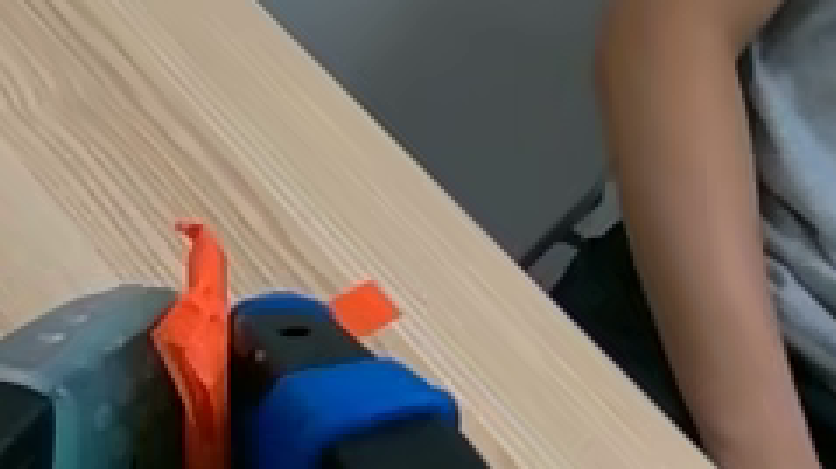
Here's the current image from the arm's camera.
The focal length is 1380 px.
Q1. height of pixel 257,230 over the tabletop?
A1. It's 0.0 inches up.

